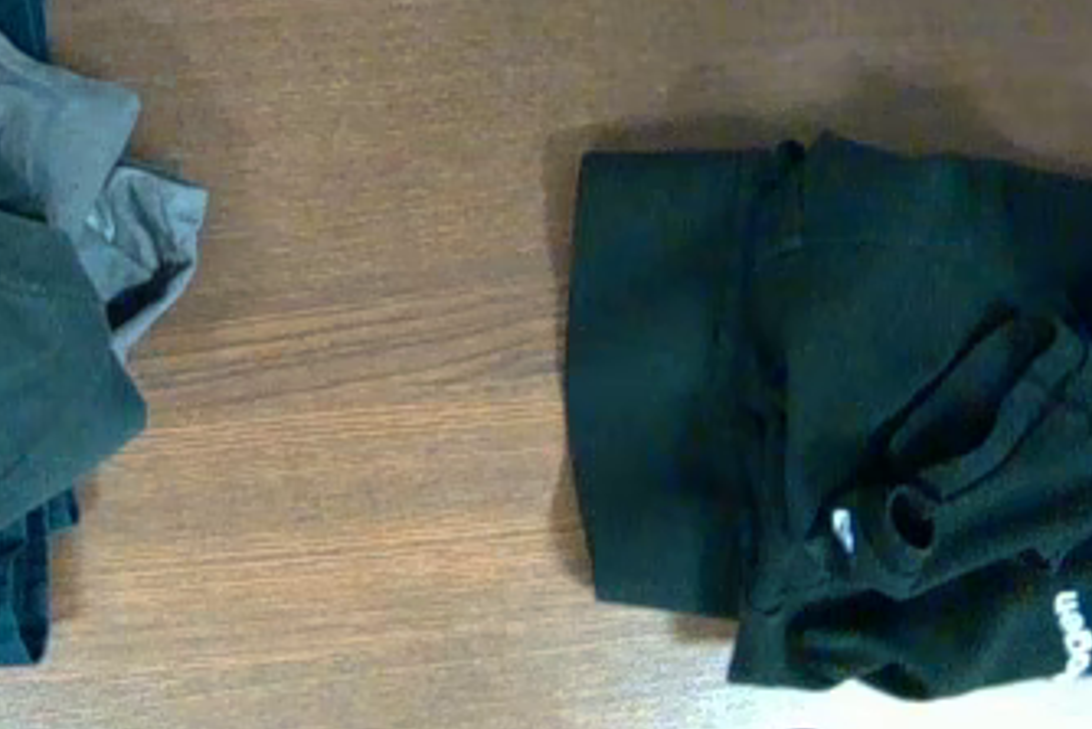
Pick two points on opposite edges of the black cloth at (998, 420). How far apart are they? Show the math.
True size: about 19.6 cm
Edge pixels: (998, 165), (998, 681)
Apparent size = 681 - 165 = 516 px
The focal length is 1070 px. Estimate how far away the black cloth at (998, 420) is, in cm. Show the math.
Distance from the camera = focal length * true size / apparent size = 1070 * 19.6 / 516 = 40.6 cm
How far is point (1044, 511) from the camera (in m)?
0.382
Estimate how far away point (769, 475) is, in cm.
38.3
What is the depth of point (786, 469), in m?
0.373
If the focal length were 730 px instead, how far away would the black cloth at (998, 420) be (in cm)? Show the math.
Distance from the camera = focal length * true size / apparent size = 730 * 19.6 / 516 = 27.7 cm
